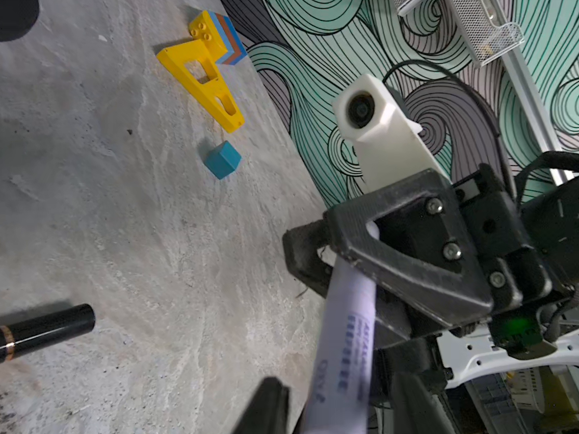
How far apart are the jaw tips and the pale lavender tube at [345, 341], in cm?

1.3 centimetres

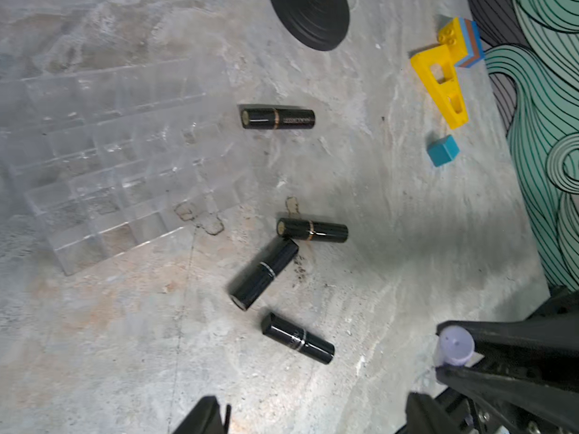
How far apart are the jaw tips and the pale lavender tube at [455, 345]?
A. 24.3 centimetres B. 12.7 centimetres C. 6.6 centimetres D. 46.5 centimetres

B

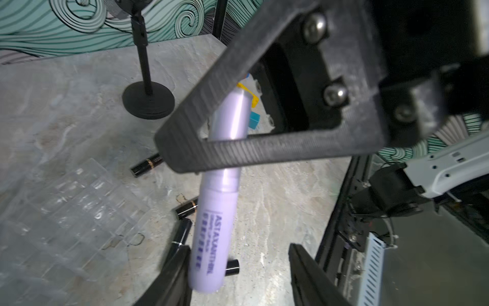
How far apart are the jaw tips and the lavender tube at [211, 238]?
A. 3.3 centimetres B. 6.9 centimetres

A

